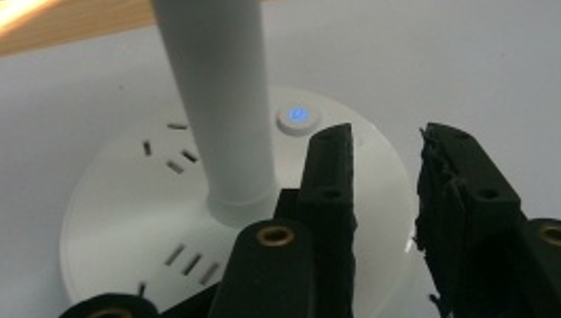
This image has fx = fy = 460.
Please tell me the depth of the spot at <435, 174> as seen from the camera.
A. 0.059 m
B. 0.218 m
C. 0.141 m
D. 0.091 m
D
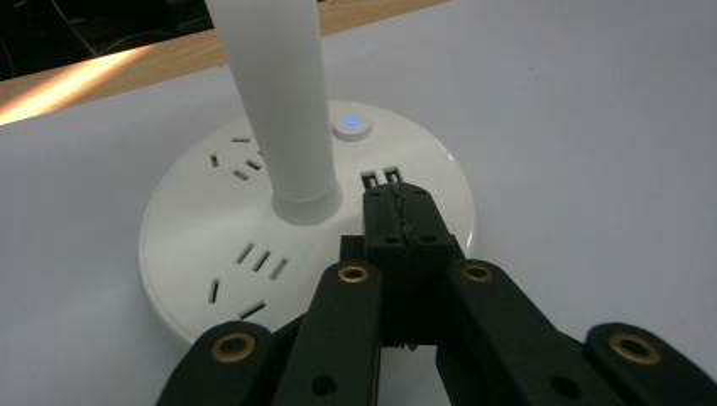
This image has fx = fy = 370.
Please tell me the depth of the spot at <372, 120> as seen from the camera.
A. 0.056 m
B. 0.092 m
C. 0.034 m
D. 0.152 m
D
